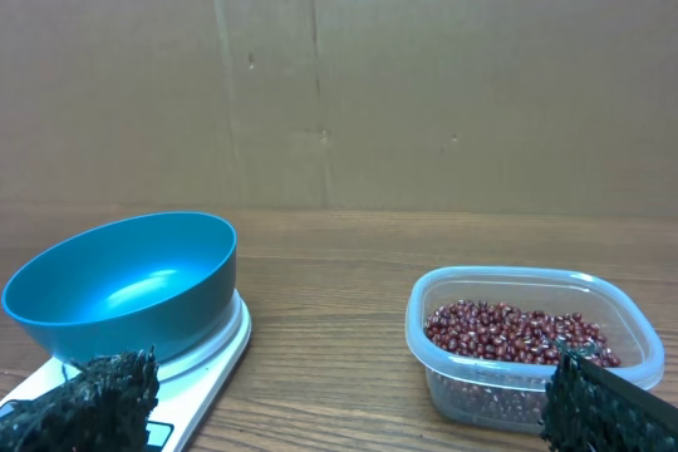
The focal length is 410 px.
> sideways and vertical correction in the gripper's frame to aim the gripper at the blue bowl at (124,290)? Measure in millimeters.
221 mm to the left, 145 mm down
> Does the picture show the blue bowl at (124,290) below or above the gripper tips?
above
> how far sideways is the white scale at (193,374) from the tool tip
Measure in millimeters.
128 mm to the left
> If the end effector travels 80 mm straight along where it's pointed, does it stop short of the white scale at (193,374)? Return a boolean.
true
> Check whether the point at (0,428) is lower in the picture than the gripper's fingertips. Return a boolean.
true
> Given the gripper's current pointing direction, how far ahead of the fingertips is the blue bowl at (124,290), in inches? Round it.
10 in
